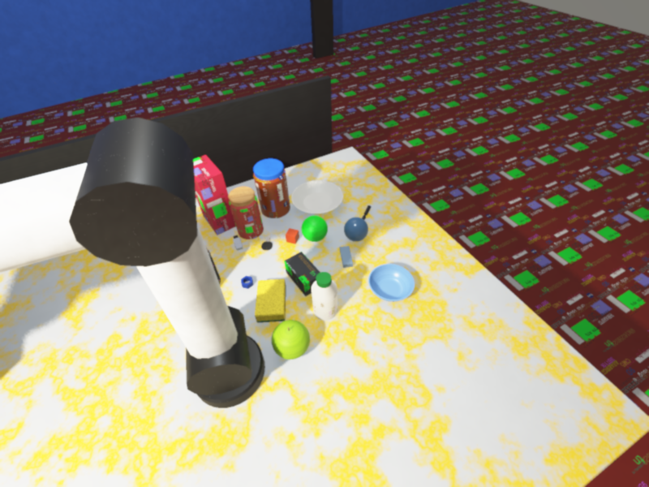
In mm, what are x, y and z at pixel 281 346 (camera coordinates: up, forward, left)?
(-188, 642, 78)

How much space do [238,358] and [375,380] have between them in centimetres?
26.1

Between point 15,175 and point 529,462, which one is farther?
point 15,175

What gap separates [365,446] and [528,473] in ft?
0.832

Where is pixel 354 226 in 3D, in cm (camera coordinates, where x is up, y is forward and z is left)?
(4.2, 85.0, -7.2)

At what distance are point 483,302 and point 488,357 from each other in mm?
128

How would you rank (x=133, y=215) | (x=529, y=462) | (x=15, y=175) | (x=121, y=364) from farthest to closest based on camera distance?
(x=15, y=175) > (x=121, y=364) > (x=529, y=462) > (x=133, y=215)

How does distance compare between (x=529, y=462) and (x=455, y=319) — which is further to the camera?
(x=455, y=319)

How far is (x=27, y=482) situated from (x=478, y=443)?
730mm

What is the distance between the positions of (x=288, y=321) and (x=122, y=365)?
0.339m

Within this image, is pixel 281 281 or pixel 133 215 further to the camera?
pixel 281 281

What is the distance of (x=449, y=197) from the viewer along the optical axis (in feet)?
6.329

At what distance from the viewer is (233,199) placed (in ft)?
2.695

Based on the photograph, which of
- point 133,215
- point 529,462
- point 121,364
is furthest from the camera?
point 121,364

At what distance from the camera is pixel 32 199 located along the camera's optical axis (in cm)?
30.7

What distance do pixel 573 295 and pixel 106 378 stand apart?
1678mm

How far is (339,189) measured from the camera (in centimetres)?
100.0

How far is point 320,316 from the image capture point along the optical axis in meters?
0.731

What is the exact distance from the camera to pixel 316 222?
85.1cm

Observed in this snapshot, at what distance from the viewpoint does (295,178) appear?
3.548ft

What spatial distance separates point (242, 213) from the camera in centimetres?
83.6

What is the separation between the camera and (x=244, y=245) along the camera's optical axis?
2.938 ft

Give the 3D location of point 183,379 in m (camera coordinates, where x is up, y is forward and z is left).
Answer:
(-0.258, 0.665, 0.267)
